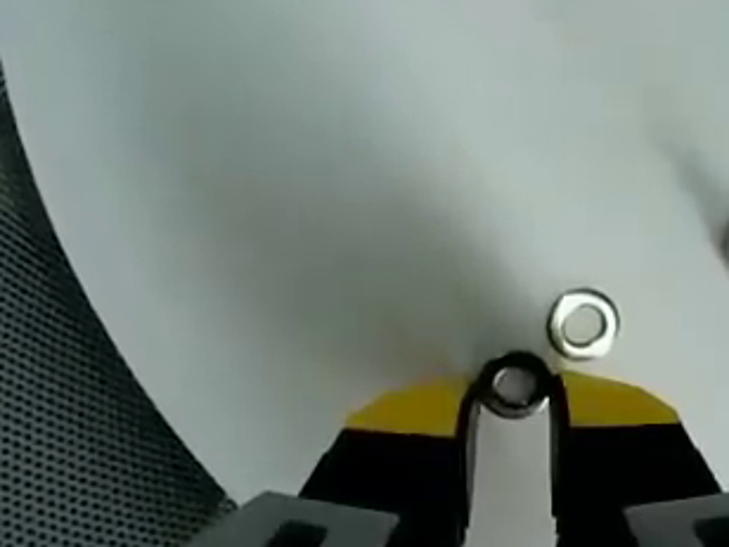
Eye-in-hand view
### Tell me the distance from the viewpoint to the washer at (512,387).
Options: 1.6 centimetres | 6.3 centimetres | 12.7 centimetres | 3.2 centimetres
12.7 centimetres

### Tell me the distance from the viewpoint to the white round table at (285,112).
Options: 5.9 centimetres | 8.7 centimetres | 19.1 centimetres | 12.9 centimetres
12.9 centimetres

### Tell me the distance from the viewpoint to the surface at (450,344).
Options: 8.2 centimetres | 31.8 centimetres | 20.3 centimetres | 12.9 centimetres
12.9 centimetres

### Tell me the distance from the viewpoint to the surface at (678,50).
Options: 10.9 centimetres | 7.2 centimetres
10.9 centimetres

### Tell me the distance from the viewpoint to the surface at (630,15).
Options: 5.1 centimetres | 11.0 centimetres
11.0 centimetres

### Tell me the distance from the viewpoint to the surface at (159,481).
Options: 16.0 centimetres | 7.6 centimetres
16.0 centimetres

